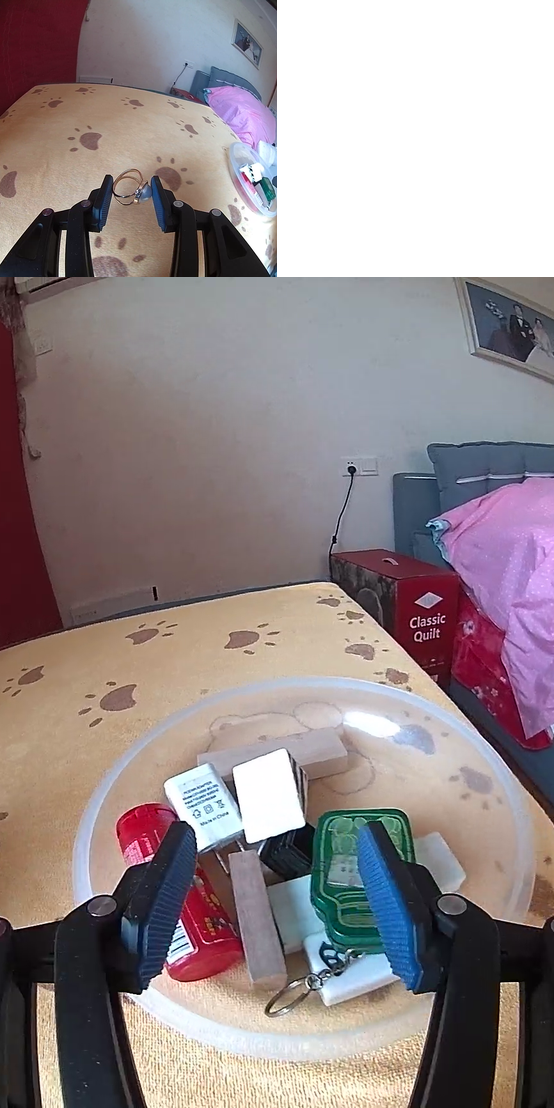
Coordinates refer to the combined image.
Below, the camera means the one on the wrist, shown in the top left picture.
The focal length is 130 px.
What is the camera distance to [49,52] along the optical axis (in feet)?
1.511

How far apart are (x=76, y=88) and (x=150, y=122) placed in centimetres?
27.2

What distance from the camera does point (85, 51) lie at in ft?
3.838

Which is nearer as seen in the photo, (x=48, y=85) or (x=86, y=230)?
(x=86, y=230)

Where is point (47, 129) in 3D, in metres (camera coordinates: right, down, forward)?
(-0.170, -0.018, 0.203)

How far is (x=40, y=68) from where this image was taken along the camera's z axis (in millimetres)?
410

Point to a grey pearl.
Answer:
[131, 189]

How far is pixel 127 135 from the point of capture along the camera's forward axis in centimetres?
24.4

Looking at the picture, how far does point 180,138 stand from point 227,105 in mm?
1308

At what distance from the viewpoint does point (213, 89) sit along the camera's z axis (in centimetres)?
142.6

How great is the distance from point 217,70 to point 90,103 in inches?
70.44

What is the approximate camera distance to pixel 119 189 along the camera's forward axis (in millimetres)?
153

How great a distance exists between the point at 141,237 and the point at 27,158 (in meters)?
0.194

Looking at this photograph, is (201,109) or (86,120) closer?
(86,120)

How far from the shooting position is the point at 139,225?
0.125 meters

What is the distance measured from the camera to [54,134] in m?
0.201

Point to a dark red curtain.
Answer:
[13, 53]

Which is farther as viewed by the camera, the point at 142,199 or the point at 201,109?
the point at 201,109

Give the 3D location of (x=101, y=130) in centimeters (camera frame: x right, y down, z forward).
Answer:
(-6.7, -1.5, 23.6)

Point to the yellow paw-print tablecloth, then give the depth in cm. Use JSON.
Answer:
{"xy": [88, 119], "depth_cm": 25.4}
